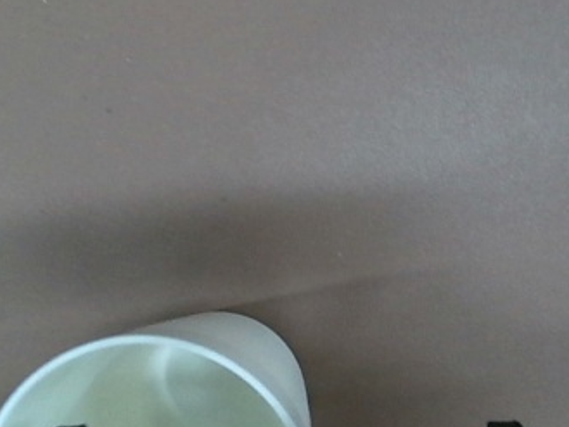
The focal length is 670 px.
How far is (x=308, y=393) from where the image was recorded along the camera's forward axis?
0.224 m

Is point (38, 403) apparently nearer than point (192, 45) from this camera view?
Yes

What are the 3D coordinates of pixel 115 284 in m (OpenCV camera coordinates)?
(-0.057, 0.024, 0.230)

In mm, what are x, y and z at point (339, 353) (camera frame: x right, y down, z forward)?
(19, 46, 222)

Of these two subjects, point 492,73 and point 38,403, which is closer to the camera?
point 38,403

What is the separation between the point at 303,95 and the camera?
0.723ft

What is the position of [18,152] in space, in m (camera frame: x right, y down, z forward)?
(-0.090, -0.021, 0.233)

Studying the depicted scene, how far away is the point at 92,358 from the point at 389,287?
97mm

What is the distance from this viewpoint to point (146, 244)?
0.229m

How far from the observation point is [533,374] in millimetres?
215

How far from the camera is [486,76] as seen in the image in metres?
0.213

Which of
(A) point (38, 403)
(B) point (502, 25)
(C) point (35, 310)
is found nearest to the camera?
(A) point (38, 403)

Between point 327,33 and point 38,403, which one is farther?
point 327,33

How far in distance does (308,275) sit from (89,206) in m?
0.078

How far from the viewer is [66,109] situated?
230mm

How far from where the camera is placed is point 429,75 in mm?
215

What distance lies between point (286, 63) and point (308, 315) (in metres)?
0.084

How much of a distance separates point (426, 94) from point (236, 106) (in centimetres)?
6.3

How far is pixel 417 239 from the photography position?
0.715 ft

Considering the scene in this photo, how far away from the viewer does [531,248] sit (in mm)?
214

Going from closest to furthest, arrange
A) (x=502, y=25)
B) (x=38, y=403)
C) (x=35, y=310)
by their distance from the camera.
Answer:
(x=38, y=403) → (x=502, y=25) → (x=35, y=310)

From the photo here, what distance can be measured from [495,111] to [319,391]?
4.29 inches

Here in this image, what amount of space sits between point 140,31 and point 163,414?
12.8 centimetres
